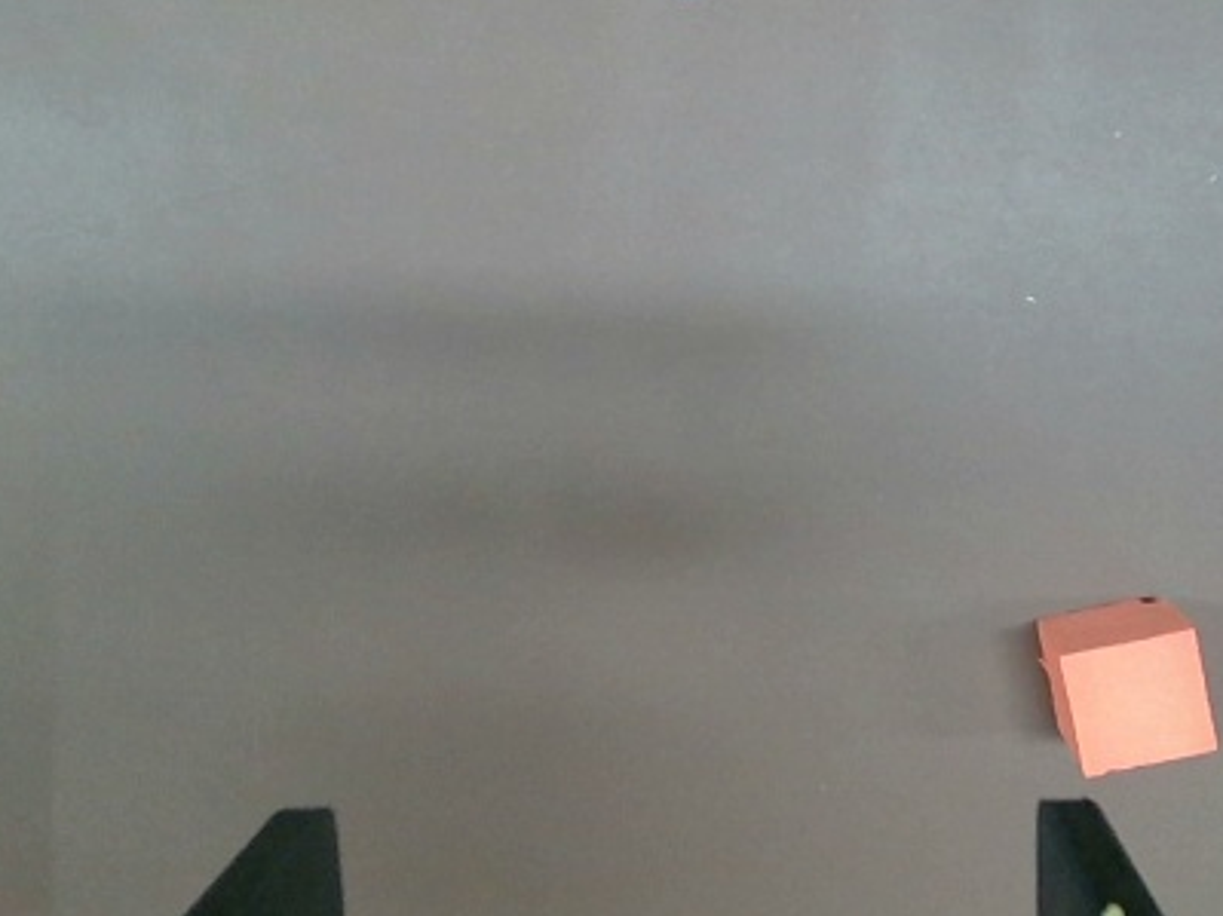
1. what depth is the orange block at pixel (1120, 660) at
(Unit: m) Answer in JSON.
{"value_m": 0.529}
2. What width must the gripper clear to close on the orange block at pixel (1120, 660) in m? Answer in JSON.
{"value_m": 0.067}
